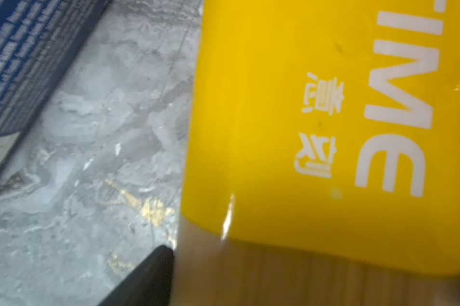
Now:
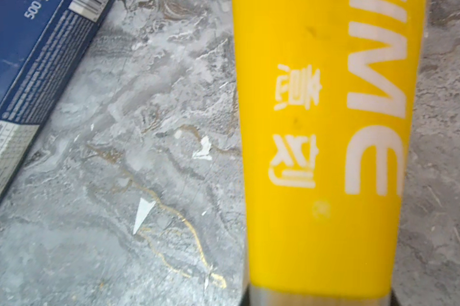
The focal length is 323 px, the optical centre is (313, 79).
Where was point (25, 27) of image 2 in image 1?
out of view
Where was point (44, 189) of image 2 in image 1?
[29, 244]
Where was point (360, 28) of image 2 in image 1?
moved
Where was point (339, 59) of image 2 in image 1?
moved
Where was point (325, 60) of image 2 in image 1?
moved
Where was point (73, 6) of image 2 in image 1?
out of view
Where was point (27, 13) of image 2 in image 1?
out of view
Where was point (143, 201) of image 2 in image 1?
hidden
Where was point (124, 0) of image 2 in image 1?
out of view
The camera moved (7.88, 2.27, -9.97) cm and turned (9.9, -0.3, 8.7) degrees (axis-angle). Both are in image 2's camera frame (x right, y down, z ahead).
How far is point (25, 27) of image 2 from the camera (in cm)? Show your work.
Match in image 1: out of view, so can't triangulate
Depth by eye: about 18.3 cm
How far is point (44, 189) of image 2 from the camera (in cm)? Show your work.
Match in image 1: (29, 244)
Lens distortion: small, but non-square pixels can throw off triangulation
Depth by eye: about 20.0 cm
